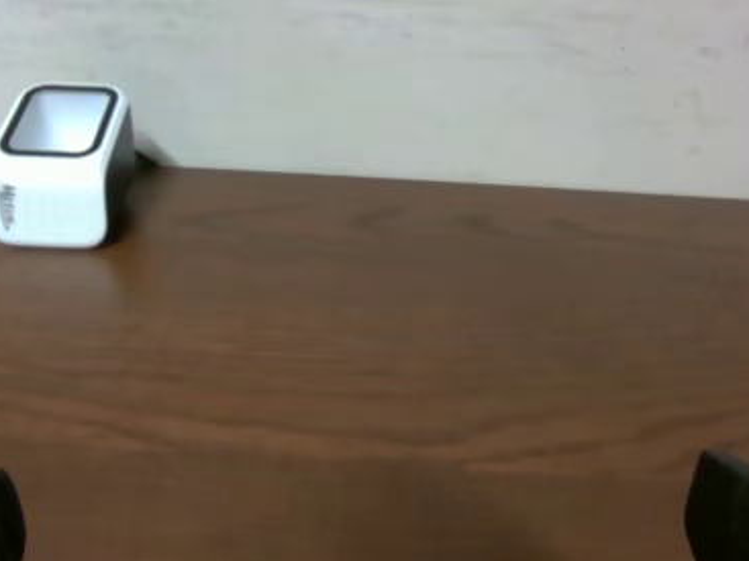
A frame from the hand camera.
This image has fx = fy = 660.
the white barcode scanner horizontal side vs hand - Left
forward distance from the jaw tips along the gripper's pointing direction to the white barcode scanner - 14.9 inches
